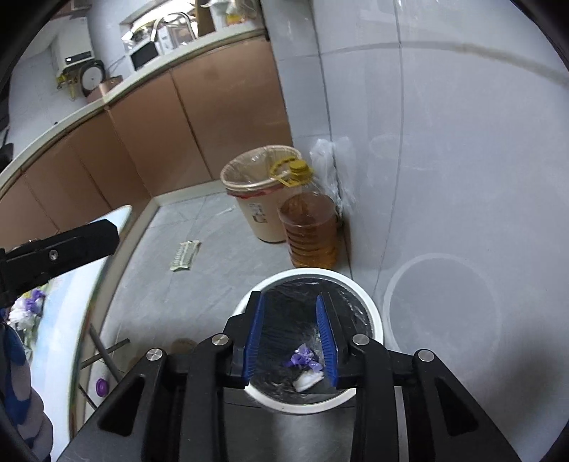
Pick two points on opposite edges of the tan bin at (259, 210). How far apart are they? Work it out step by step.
Physical size: about 20.3 cm
Opposite edges: (222, 183), (288, 196)
Size in pixels = sqrt((288 - 222)^2 + (196 - 183)^2) = 67 px
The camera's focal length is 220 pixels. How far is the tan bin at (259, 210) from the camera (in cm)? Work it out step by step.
Depth = focal length * physical size / size in pixels = 220 * 20.3 / 67 = 66.7 cm
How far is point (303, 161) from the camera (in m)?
0.480
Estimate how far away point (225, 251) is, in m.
0.828
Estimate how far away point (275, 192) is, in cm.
61.1
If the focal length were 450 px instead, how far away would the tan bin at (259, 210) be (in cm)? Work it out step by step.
Depth = focal length * physical size / size in pixels = 450 * 20.3 / 67 = 136.3 cm
